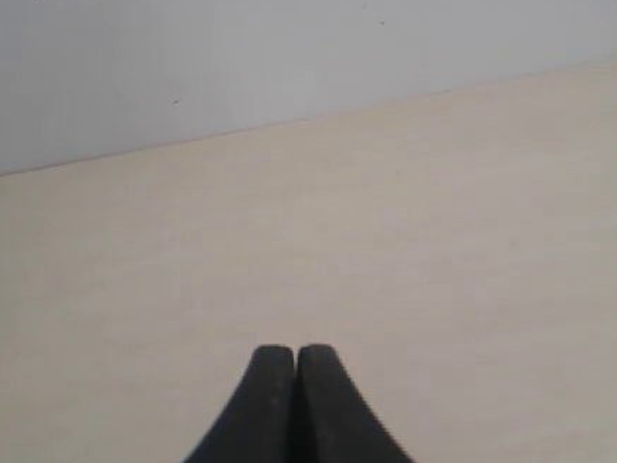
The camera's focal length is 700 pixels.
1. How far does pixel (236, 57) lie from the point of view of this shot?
622 mm
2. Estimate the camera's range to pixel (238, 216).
536 mm
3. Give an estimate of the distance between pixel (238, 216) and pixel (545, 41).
325 mm
